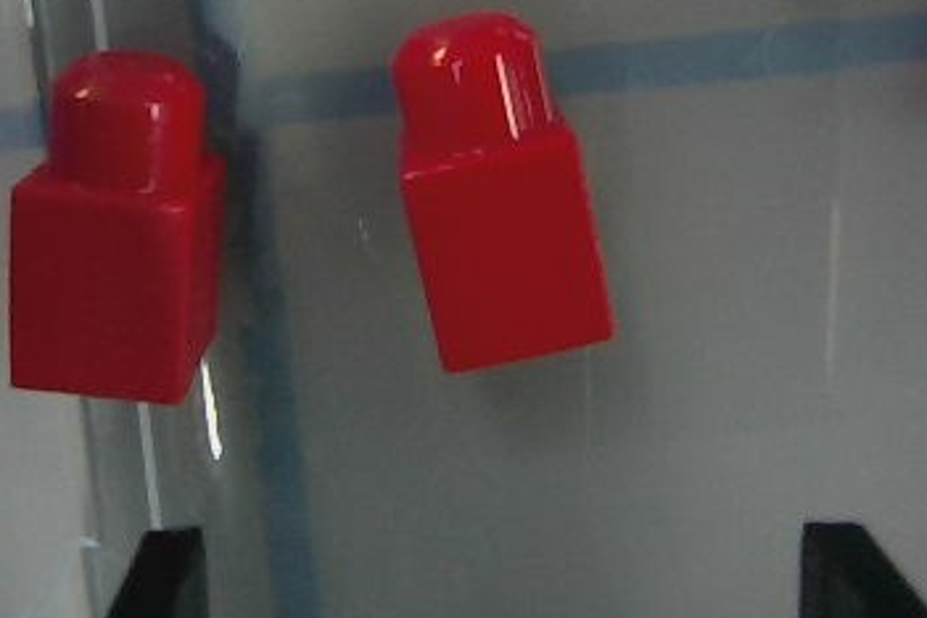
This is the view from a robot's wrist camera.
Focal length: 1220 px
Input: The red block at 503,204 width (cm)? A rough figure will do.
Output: 3 cm
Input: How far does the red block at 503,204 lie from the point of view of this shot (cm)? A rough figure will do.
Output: 20 cm
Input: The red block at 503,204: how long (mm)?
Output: 60 mm
